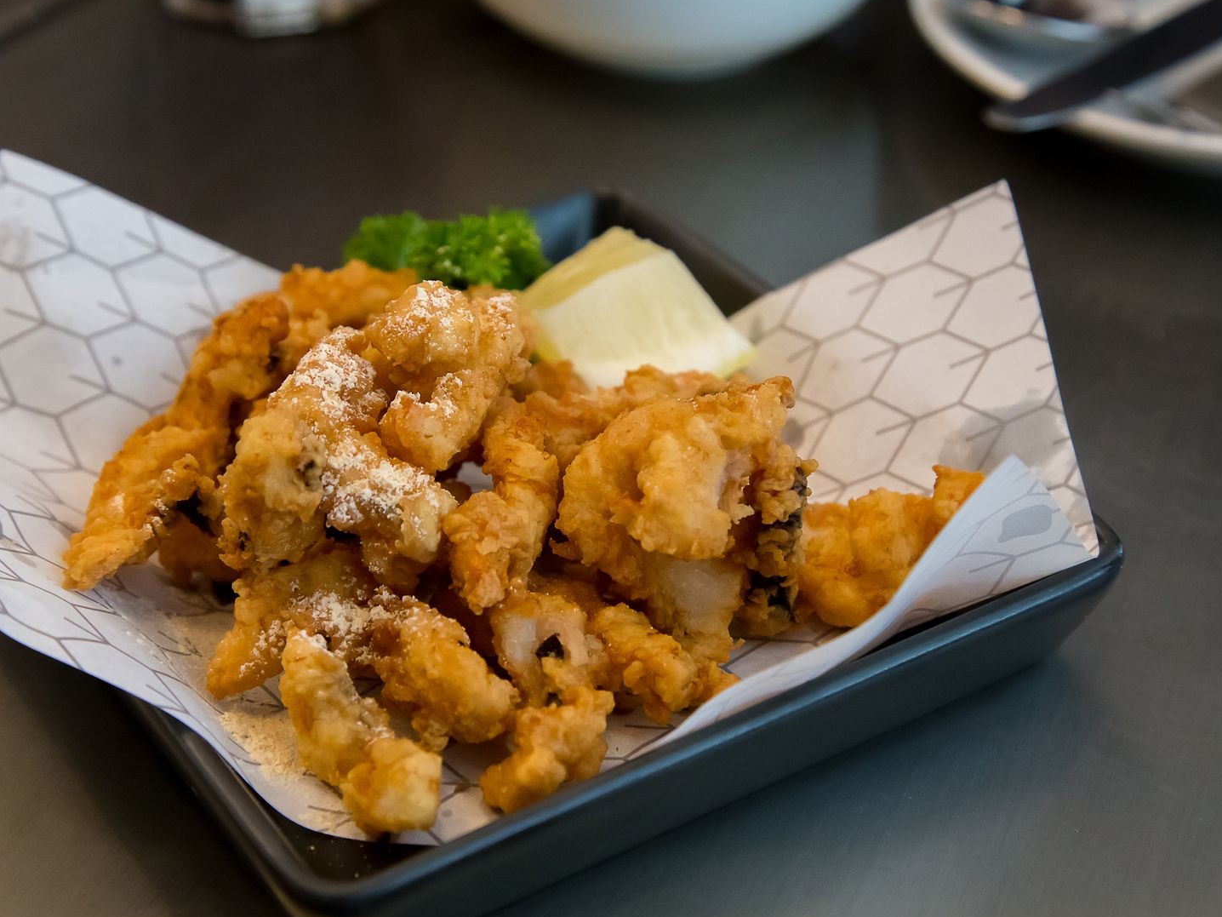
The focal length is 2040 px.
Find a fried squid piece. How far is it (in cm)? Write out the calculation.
Pixel: (176, 446)
Edges: (78, 587), (278, 296)
Apparent size = √((278 − 78)² + (587 − 296)²) = 353 px
Physical size ≈ 6.8 cm
Depth = focal length × physical size / apparent size = 2040 × 6.8 / 353 = 39.3 cm
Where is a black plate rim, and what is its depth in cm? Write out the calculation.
Pixel: (670, 753)
Edges: (286, 885), (1119, 565)
Apparent size = √((1119 − 286)² + (885 − 565)²) = 892 px
Physical size ≈ 14.9 cm
Depth = focal length × physical size / apparent size = 2040 × 14.9 / 892 = 34.1 cm
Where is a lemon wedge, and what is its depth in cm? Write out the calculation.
Pixel: (630, 312)
Edges: (523, 291), (751, 345)
Apparent size = √((751 − 523)² + (345 − 291)²) = 234 px
Physical size ≈ 5.1 cm
Depth = focal length × physical size / apparent size = 2040 × 5.1 / 234 = 44.5 cm
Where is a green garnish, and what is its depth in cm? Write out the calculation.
Pixel: (454, 247)
Edges: (346, 243), (543, 254)
Apparent size = √((543 − 346)² + (254 − 243)²) = 197 px
Physical size ≈ 4.3 cm
Depth = focal length × physical size / apparent size = 2040 × 4.3 / 197 = 44.5 cm
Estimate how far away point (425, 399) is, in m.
0.38
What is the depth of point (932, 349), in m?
0.43
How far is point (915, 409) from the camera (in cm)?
42.3
